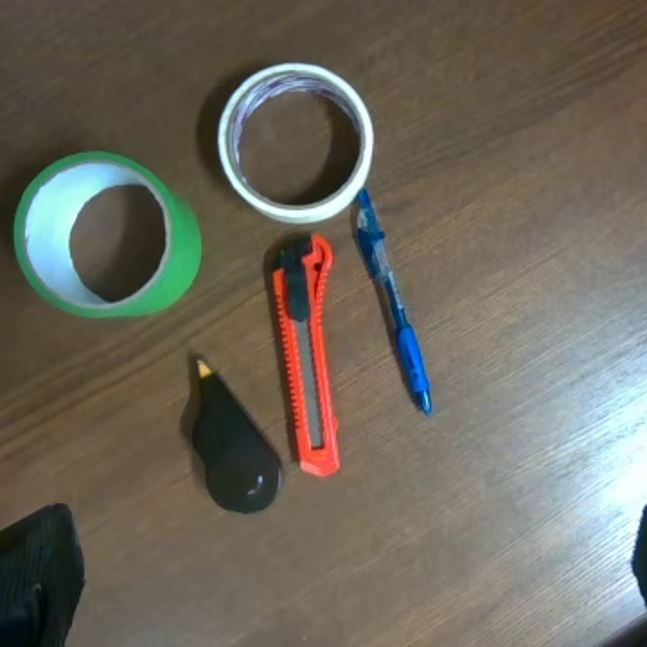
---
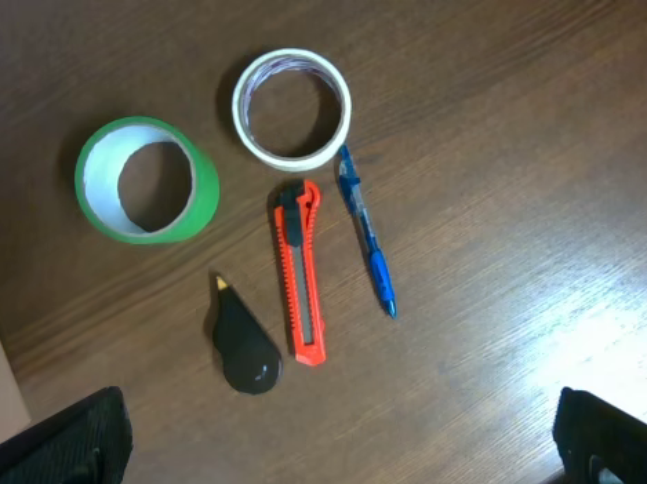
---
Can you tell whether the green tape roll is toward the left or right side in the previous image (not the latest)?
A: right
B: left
B

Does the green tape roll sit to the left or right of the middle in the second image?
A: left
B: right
A

